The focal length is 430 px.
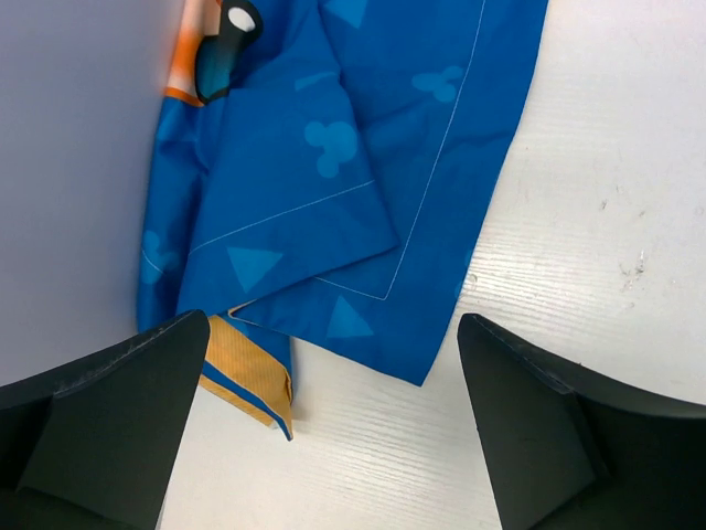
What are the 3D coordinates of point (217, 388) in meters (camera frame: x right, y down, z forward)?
(-0.093, 0.082, 0.305)

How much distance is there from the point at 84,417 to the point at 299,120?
10.46 inches

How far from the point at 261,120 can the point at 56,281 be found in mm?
171

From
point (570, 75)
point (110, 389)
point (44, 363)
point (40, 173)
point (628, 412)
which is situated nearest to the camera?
point (628, 412)

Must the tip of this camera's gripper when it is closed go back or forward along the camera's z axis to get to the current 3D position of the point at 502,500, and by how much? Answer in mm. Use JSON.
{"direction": "back", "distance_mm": 39}

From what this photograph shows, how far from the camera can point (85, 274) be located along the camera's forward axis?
10.38 inches

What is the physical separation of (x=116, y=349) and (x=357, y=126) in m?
0.24

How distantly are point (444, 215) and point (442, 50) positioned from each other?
11.5 cm

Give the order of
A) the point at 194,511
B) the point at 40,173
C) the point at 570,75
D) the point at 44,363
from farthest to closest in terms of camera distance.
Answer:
the point at 194,511, the point at 570,75, the point at 44,363, the point at 40,173

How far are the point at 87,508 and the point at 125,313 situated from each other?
0.24 meters

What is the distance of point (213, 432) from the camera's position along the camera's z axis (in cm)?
32.0

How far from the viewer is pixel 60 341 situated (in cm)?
25.5

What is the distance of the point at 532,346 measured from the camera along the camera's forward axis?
0.11 meters

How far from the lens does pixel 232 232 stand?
30.2 cm

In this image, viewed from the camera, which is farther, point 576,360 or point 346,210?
point 346,210

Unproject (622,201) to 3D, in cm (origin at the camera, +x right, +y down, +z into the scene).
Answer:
(16.4, -4.2, 25.6)

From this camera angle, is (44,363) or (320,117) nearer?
(44,363)

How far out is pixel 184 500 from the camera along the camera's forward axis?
1.064 ft

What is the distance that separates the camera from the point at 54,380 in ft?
0.28

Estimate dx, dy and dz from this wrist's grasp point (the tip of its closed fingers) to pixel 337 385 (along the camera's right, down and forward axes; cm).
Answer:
(-0.2, 6.1, 14.7)

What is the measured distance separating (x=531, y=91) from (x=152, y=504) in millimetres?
295

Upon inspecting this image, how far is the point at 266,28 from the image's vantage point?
32.4cm

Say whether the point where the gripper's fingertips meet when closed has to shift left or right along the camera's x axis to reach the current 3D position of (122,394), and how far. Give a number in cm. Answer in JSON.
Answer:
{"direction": "left", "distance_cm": 4.4}

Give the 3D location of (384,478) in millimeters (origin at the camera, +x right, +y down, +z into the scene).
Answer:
(24, 136, 282)

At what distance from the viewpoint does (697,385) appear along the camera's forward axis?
0.781 ft

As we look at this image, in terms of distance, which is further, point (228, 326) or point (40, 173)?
point (228, 326)

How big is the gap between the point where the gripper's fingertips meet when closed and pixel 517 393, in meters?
0.07
